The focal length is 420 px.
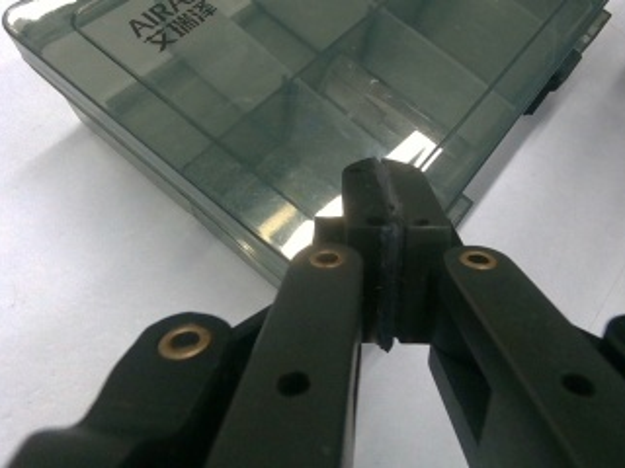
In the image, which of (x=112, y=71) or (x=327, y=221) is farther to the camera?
(x=112, y=71)

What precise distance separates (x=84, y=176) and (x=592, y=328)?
20.8cm

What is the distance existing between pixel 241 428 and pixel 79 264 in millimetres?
127

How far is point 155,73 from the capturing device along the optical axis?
0.135 meters

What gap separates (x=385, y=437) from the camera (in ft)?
0.463

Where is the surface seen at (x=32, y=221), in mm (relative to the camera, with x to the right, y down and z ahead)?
(-98, -4, 156)

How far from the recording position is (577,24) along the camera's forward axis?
0.177 meters

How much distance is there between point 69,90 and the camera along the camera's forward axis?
0.439ft

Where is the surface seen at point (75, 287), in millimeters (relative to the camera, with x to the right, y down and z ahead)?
(-79, 18, 149)

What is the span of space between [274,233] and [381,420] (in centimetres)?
7.7

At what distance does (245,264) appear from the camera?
0.157 m

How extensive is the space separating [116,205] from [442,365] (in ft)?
0.429

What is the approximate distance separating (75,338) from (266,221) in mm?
78

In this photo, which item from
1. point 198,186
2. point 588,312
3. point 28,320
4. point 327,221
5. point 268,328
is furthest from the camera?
point 588,312

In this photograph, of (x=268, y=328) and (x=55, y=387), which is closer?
(x=268, y=328)

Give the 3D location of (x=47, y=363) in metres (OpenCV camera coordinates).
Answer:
(-0.083, 0.041, 0.139)

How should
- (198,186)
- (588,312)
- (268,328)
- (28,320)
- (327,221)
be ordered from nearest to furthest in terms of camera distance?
(268,328), (327,221), (198,186), (28,320), (588,312)

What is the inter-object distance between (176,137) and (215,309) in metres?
0.060

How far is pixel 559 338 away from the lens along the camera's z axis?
0.058 meters

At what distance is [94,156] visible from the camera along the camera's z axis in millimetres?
167

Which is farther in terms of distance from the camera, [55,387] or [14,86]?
[14,86]

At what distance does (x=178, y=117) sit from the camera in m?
0.131

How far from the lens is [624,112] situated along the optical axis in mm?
210
